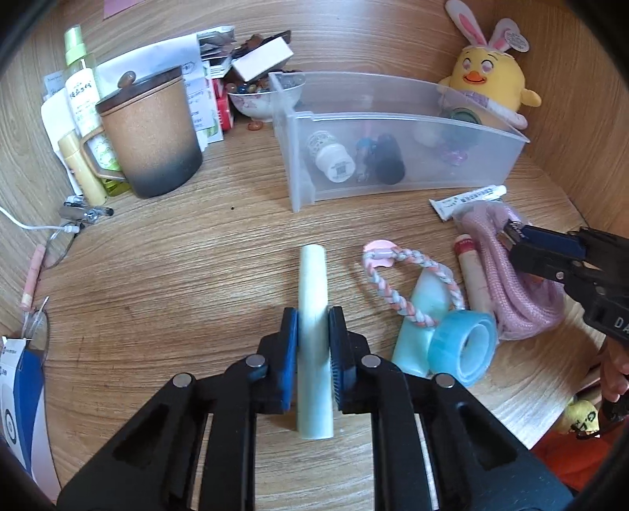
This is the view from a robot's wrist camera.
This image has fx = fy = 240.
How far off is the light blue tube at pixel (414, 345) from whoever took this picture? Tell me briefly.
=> Somewhere near 4.1 inches.
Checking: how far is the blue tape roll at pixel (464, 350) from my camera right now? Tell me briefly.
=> 3.7 inches or so.
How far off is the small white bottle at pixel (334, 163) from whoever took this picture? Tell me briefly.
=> Maybe 6.1 inches.
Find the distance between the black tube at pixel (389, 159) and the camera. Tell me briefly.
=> Close to 6.4 inches.
